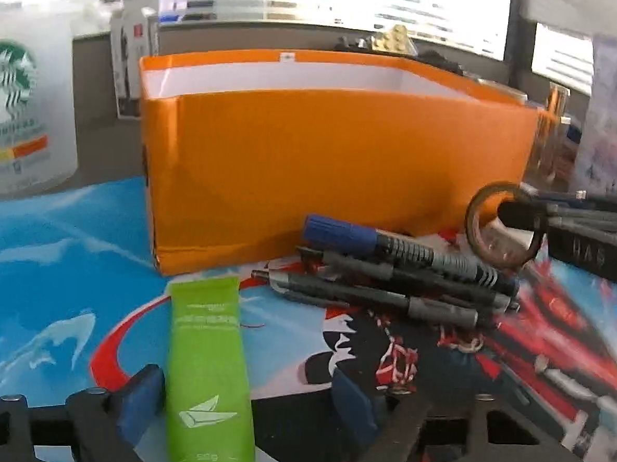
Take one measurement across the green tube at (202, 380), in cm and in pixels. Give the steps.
Actual size ≈ 3.1 cm
Edge pixels: (166, 383), (247, 377)
Size in the image = √((247 − 166)² + (383 − 377)²) = 81 px
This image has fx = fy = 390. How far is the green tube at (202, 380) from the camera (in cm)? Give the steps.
Distance = focal length × actual size ÷ size in the image = 390 × 3.1 ÷ 81 = 14.9 cm
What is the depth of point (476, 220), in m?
0.219
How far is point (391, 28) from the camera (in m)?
0.502
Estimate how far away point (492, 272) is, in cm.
20.0
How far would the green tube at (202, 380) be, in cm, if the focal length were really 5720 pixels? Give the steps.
Distance = focal length × actual size ÷ size in the image = 5720 × 3.1 ÷ 81 = 218.9 cm
